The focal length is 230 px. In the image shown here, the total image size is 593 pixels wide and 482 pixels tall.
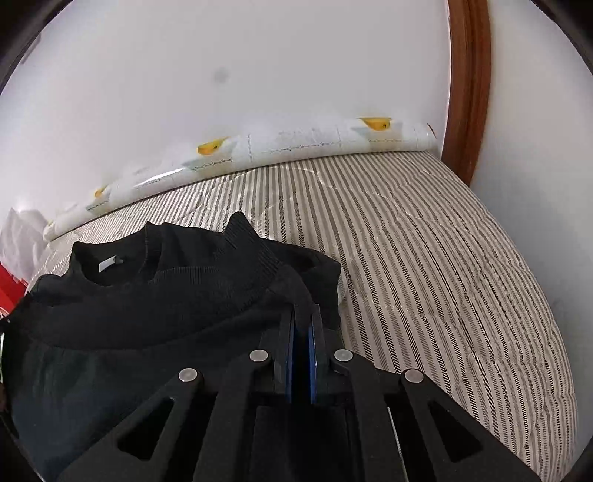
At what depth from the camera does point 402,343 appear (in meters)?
0.137

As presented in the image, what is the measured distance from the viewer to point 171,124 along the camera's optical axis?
0.797 feet

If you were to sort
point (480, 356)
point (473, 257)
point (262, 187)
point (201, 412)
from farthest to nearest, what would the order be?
point (262, 187) > point (473, 257) > point (480, 356) > point (201, 412)

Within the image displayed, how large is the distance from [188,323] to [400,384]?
129 mm

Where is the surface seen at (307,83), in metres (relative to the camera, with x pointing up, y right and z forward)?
(0.225, 0.008, 0.245)

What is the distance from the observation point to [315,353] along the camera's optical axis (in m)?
0.079

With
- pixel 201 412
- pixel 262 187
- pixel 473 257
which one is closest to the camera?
pixel 201 412

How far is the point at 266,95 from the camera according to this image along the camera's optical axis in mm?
249

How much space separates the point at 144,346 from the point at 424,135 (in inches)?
16.44

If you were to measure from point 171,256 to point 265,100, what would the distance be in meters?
0.228

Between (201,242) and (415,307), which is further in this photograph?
(201,242)

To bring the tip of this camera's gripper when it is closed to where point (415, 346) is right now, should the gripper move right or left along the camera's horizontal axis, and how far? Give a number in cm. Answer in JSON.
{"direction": "right", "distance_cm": 7.6}

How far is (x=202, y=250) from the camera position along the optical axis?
7.10 inches

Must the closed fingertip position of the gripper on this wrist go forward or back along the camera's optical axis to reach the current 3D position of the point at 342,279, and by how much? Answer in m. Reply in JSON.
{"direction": "forward", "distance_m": 0.049}

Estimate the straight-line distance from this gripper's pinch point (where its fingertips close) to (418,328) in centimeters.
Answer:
8.4

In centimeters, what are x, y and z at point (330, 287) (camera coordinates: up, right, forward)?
(-2.3, 1.8, 14.9)

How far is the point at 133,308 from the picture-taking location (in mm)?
138

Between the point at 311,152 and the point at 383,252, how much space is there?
0.178 metres

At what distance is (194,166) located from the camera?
0.932 ft

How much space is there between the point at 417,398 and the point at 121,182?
16.76 inches

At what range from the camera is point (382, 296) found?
163 millimetres

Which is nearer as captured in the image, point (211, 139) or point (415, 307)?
point (415, 307)

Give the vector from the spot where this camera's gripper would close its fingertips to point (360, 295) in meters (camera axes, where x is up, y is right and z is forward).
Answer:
(0.005, 0.043, 0.037)

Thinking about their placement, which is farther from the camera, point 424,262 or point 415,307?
point 424,262

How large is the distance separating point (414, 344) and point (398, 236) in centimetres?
10.1

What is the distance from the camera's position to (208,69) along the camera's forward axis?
20.3cm

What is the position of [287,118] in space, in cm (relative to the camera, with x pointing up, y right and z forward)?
(18.5, -2.0, 27.7)
